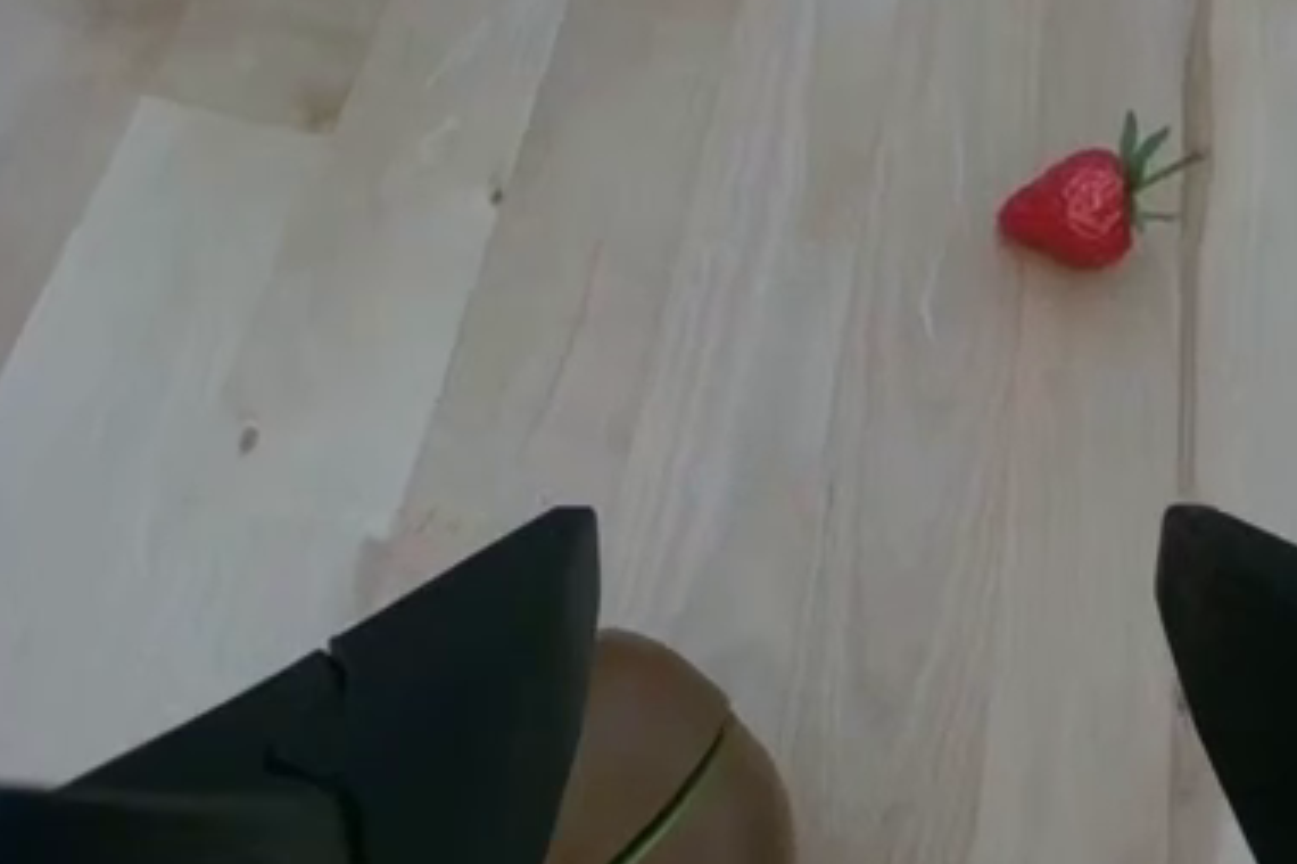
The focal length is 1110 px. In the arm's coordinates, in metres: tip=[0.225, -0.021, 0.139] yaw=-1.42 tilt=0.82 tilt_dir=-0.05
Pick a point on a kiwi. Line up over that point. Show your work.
Kiwi: at (663, 841)
Where the gripper would land: (726, 723)
Gap right in the picture ≈ -0.011 m
Gap up in the picture ≈ -0.021 m
Picture right, in the arm's axes = (cos(yaw), sin(yaw)) = (cos(-1.42), sin(-1.42)) = (0.150, -0.989)
Picture up, in the arm's axes = (-sin(yaw), cos(yaw)) = (0.989, 0.150)
Move = gap right · picture right + gap up · picture up = -0.011 · (0.150, -0.989) + (-0.021) · (0.989, 0.150) = (-0.022, 0.008) m
Target = tip + move = (0.225, -0.021) + (-0.022, 0.008) = (0.203, -0.013) m
Distance to move = √((-0.022)² + 0.008²) = 0.023 m
Lined up before the move (within 0.02 m)? 0.023 ≥ 0.02, so no
